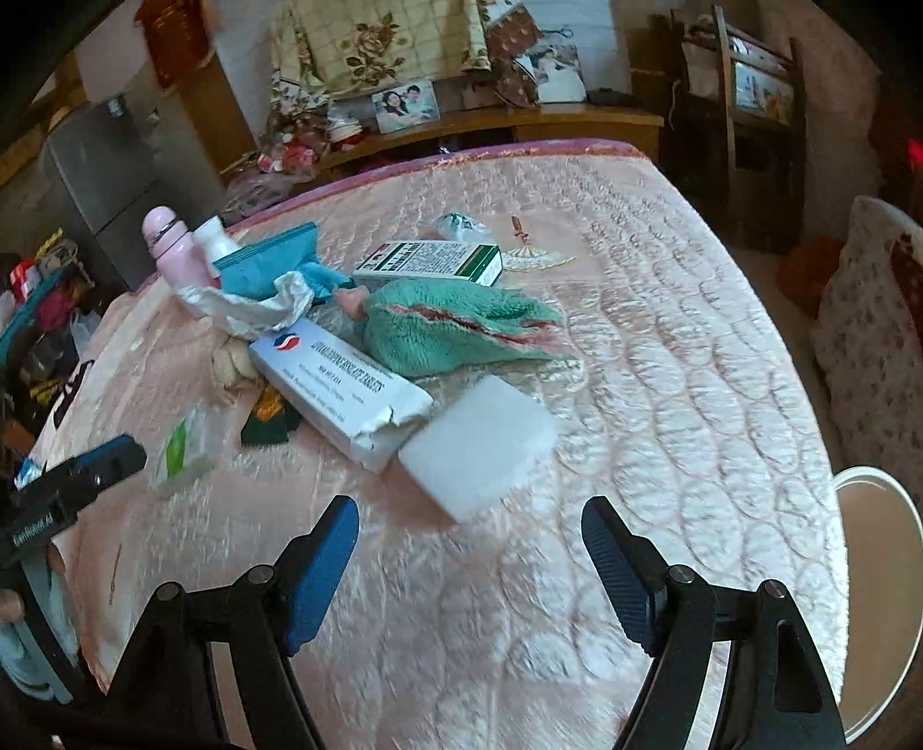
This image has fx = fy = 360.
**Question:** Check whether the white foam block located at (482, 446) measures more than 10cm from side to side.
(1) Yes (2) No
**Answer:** 2

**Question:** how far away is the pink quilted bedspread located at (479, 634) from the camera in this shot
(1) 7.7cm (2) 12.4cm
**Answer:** 2

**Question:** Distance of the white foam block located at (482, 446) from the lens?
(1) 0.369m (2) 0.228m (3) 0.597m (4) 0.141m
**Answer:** 4

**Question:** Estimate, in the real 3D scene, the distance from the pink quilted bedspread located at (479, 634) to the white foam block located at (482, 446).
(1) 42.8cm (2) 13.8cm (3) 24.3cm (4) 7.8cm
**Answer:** 4

